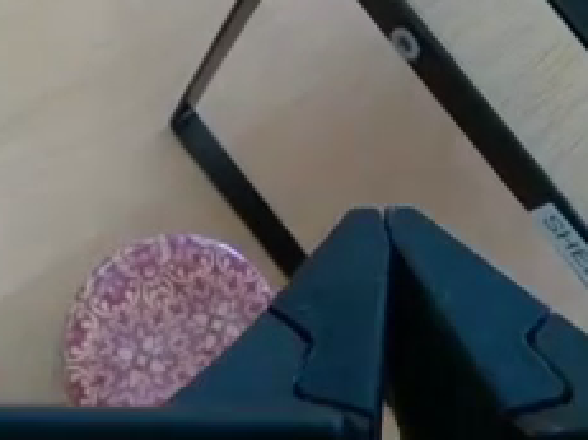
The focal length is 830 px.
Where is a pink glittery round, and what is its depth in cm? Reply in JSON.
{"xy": [176, 293], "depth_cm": 23.3}
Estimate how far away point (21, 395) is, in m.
0.25
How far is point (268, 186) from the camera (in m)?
0.30
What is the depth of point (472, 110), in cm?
16.1
